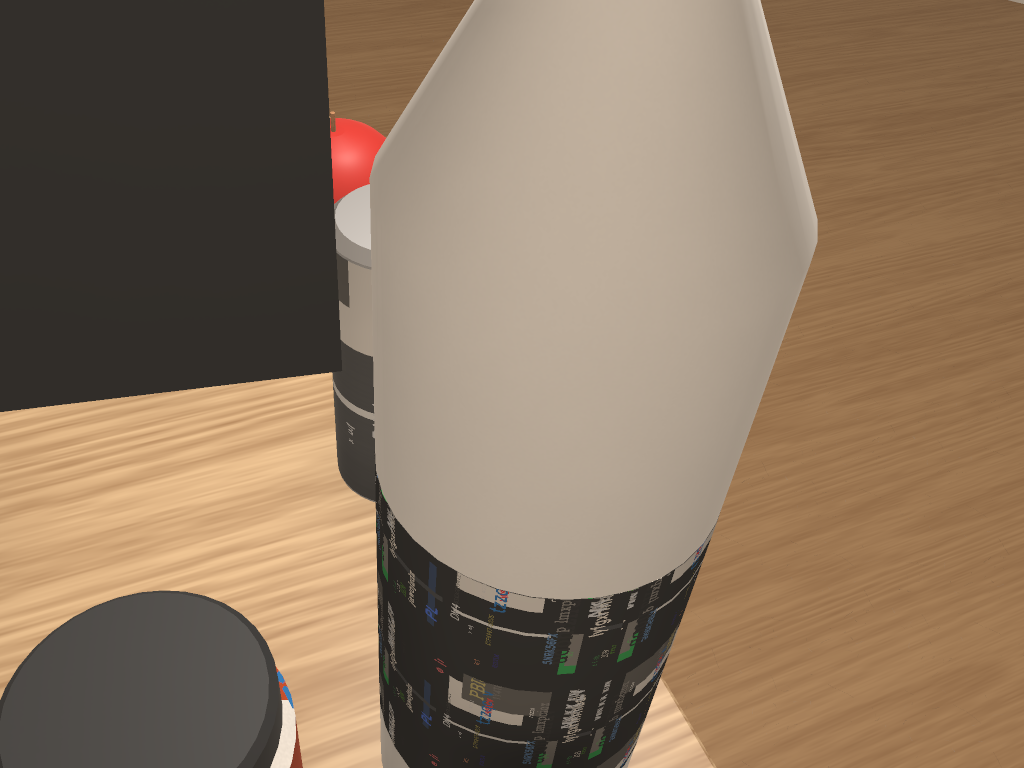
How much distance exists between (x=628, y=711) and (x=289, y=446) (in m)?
0.228

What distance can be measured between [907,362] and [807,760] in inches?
26.55

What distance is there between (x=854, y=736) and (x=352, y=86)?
1.442 m

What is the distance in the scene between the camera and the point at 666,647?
265 millimetres

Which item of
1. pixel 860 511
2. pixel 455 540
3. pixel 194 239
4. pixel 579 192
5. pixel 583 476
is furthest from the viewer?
pixel 860 511

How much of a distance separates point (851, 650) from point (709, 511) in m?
0.973

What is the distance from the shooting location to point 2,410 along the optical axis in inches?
12.14

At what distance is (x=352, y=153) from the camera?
1.642 ft

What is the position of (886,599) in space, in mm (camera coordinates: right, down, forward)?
(432, 249, 1151)

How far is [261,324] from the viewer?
1.022ft

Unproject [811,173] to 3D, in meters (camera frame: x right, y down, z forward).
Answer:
(0.546, -0.384, 1.816)

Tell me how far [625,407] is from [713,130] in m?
0.050

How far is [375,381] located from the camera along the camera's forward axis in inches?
8.60

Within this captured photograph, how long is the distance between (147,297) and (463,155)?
0.531 ft

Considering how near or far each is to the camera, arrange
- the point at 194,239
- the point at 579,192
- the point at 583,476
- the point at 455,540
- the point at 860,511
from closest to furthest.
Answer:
the point at 579,192
the point at 583,476
the point at 455,540
the point at 194,239
the point at 860,511

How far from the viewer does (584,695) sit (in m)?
0.252

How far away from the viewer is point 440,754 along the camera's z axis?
0.934 feet

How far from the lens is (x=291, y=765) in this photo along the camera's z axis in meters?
0.233

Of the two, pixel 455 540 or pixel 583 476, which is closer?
pixel 583 476

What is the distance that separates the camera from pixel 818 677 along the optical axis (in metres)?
1.070

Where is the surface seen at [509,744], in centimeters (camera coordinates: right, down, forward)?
(-0.1, 9.7, 26.7)

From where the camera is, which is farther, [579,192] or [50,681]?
[50,681]

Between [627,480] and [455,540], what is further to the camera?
[455,540]
